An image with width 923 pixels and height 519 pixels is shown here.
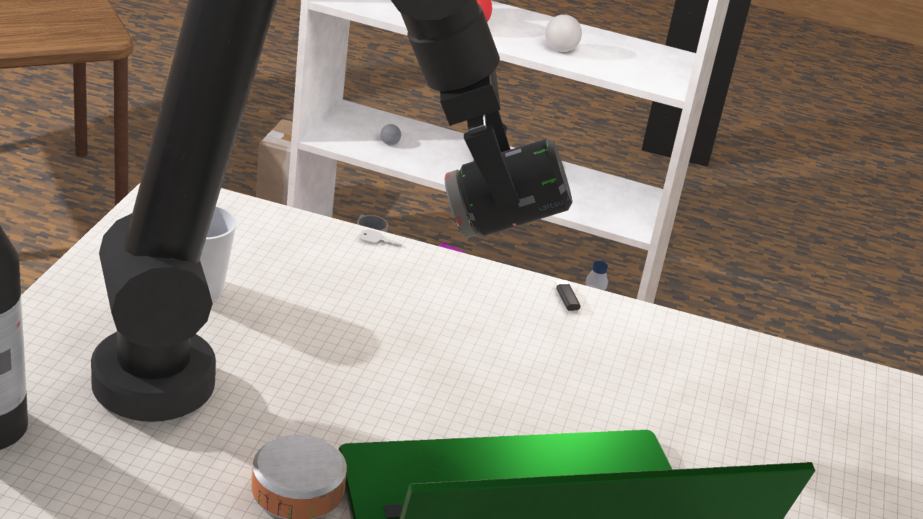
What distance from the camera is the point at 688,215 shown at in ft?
10.966

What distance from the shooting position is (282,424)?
1.332 meters

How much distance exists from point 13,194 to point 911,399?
215.2 cm

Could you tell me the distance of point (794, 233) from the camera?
3.333 meters

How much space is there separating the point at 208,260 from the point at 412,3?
40.9 centimetres

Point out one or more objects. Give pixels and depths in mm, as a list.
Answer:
- plug [567, 295]: 1571 mm
- key [376, 238]: 1631 mm

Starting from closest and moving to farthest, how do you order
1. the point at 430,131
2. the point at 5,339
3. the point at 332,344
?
the point at 5,339, the point at 332,344, the point at 430,131

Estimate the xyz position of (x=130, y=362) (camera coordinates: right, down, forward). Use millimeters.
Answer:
(-317, 99, 1305)

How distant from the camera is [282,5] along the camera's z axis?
4088 mm

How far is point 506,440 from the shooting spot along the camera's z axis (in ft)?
4.391

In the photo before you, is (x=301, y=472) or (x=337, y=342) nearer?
(x=301, y=472)

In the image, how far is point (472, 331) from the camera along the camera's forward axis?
150.3 centimetres

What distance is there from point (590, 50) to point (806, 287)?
91.7cm

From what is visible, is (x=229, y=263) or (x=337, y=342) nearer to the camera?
(x=337, y=342)

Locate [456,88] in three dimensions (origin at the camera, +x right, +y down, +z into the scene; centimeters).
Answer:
(-0.4, -15.8, 125.8)

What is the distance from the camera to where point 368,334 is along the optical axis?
1474 mm

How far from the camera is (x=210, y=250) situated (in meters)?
1.441

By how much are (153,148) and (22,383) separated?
0.250 m
